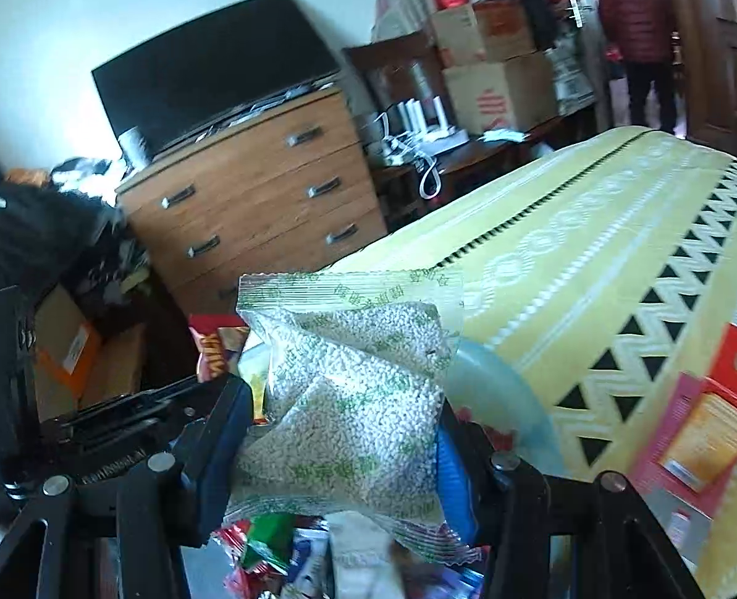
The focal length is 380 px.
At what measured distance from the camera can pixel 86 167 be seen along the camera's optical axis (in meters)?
0.97

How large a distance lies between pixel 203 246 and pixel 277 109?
0.48 meters

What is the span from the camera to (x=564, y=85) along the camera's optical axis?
146.4cm

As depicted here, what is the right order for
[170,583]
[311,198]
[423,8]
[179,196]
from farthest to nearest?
[423,8]
[311,198]
[179,196]
[170,583]

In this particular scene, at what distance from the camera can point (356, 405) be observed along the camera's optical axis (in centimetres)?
9.3

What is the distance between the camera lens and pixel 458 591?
0.18m

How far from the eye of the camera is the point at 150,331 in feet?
3.40

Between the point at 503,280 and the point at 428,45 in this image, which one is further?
the point at 428,45

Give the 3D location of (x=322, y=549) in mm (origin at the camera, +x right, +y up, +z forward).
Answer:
(-28, -173, 220)

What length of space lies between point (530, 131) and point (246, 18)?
4.012 ft

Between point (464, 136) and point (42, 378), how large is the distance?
1.66m

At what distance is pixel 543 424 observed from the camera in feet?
0.83

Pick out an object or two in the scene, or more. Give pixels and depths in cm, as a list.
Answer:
- pellet bag (354, 407): 9.3 cm

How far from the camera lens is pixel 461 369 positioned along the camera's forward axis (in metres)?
0.34

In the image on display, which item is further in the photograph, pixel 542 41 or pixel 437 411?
pixel 542 41

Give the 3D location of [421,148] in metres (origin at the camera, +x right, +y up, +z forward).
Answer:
(0.208, 0.568, 1.341)

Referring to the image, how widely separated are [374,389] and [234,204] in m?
1.11

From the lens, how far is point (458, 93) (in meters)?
1.46
